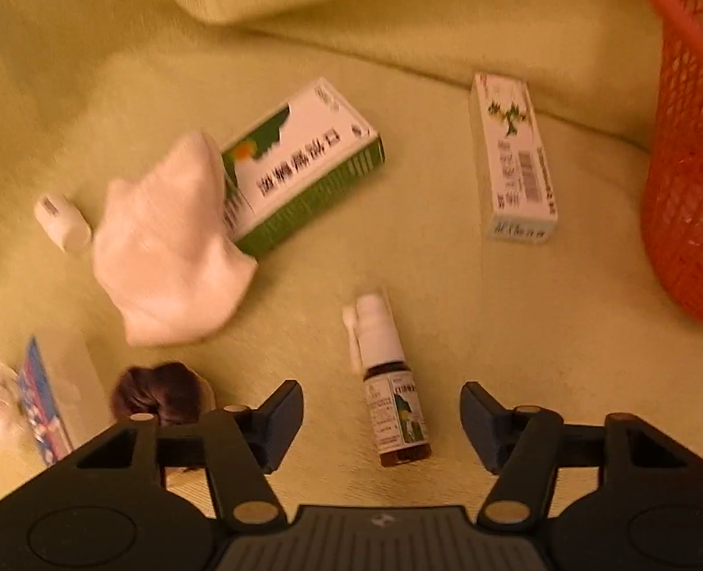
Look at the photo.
Of the blanket at column 538, row 323 and the spray bottle at column 391, row 398, is the latter farther from the camera? Return a boolean.
false

Please give distance of the blanket at column 538, row 323 from the spray bottle at column 391, row 398. A rough figure will do. Say it as you would aloud.
ten centimetres

Estimate, in the real 3D scene, the distance from the sock at column 169, row 260 to the surface at column 73, row 198. A rough figure will do. Say it as you would aloud.
seventeen centimetres

What's the camera depth reading for the sock at column 169, row 260? A rough figure will do. Say it as you would aloud.
seventeen centimetres

the camera and the surface at column 73, row 198 more than 47 centimetres apart? Return a boolean.
false

